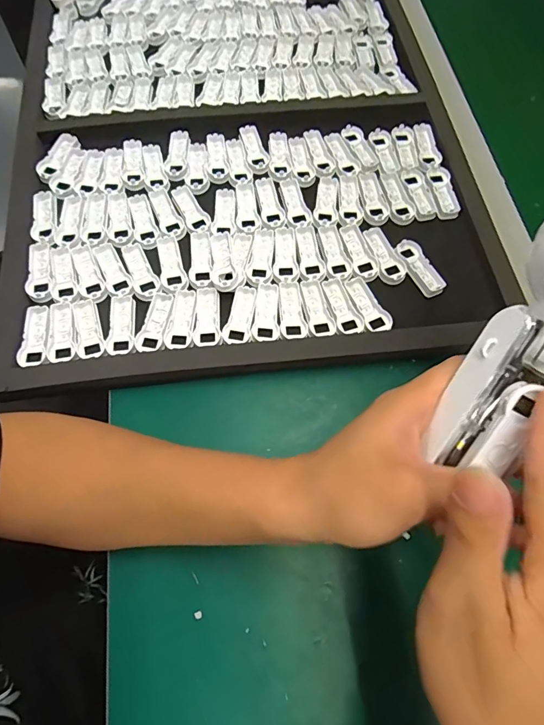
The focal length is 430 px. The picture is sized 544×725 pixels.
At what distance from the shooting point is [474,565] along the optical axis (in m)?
0.167

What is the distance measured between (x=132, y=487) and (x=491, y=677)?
0.617 ft

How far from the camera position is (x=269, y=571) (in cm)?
29.9

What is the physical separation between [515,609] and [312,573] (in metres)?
0.157

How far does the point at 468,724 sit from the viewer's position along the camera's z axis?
0.161 m

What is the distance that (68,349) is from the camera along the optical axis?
34.1 centimetres

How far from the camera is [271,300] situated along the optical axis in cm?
36.2

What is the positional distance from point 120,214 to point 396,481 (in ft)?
1.082

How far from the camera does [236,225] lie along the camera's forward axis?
38.7 cm

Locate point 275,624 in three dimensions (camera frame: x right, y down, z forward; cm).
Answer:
(0.2, 17.2, 28.7)

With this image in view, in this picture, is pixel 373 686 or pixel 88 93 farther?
pixel 88 93

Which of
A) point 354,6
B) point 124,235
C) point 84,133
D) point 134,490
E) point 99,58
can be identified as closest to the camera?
point 134,490

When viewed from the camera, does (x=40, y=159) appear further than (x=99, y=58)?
No

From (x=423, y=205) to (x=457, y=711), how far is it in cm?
37.3

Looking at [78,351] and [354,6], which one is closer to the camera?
[78,351]

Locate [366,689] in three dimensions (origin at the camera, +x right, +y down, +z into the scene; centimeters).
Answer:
(5.8, 20.1, 27.2)

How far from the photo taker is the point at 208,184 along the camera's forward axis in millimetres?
406

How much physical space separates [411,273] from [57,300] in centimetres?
30.0

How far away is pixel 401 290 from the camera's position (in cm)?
37.5

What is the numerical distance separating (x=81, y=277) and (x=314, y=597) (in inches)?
12.10

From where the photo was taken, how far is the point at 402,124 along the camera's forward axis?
43.5cm

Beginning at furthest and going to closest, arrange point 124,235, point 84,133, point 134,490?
point 84,133
point 124,235
point 134,490

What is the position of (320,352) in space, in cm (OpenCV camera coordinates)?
(3.7, -0.8, 33.4)
